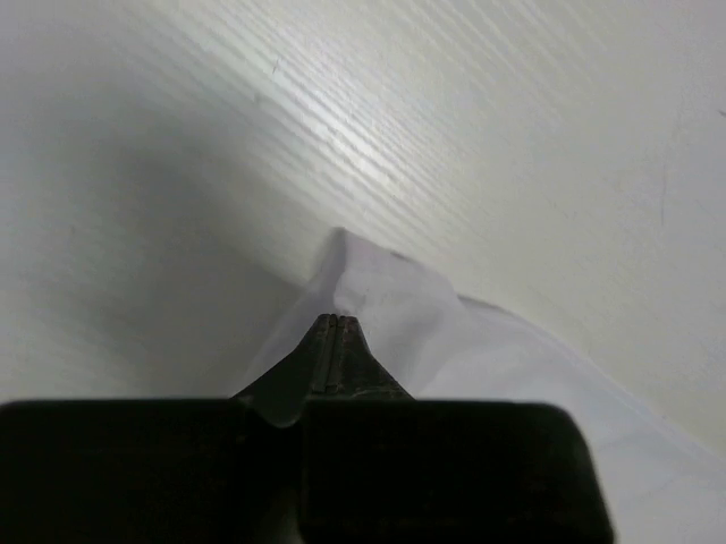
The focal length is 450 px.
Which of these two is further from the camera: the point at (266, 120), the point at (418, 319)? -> the point at (418, 319)
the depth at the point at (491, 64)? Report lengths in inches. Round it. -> 6 inches
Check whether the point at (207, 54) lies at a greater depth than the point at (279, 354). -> no
